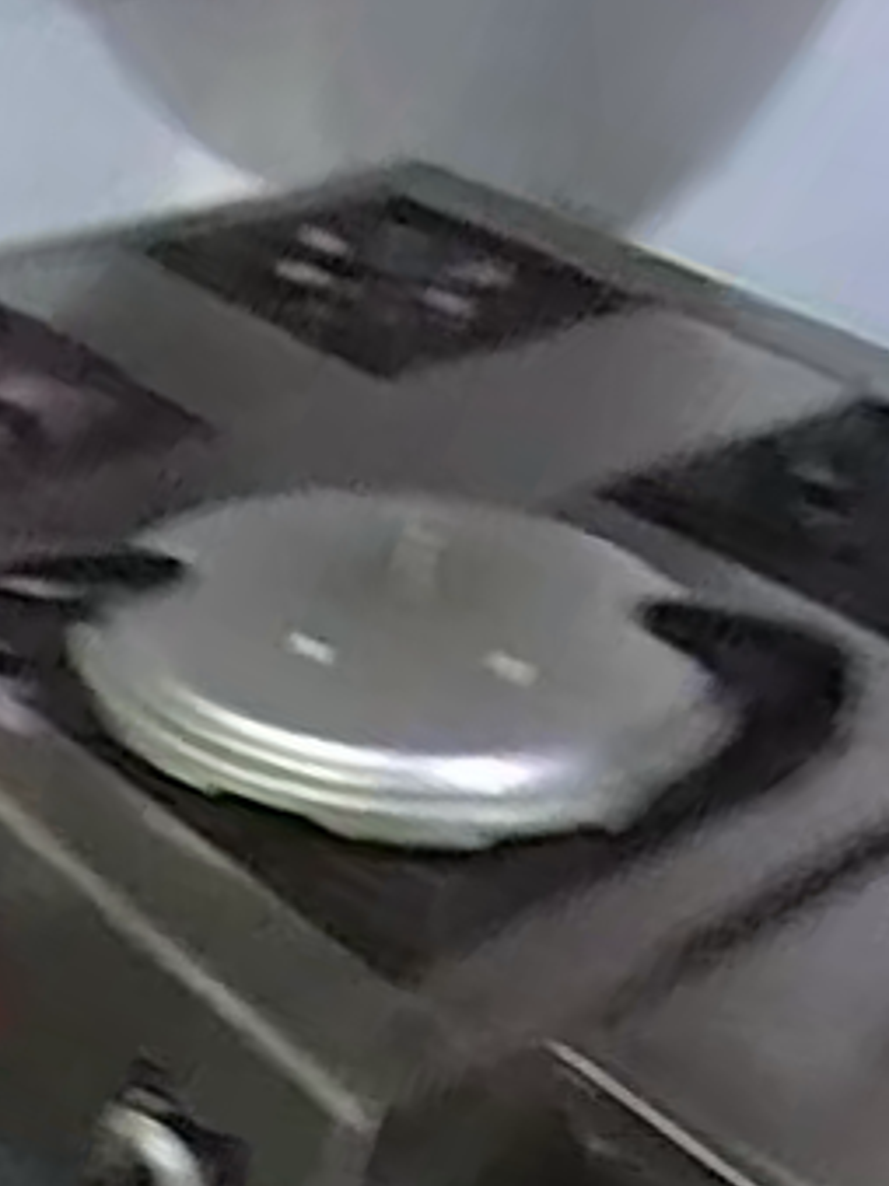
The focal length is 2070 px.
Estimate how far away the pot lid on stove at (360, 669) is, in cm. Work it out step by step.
Edges: (70, 631), (734, 724)
Real span ~ 35.9 cm
Span in pixels = sqrt((734 - 70)**2 + (724 - 631)**2) = 670 px
Distance from the camera = focal length * real span / span in pixels = 2070 * 35.9 / 670 = 110.9 cm
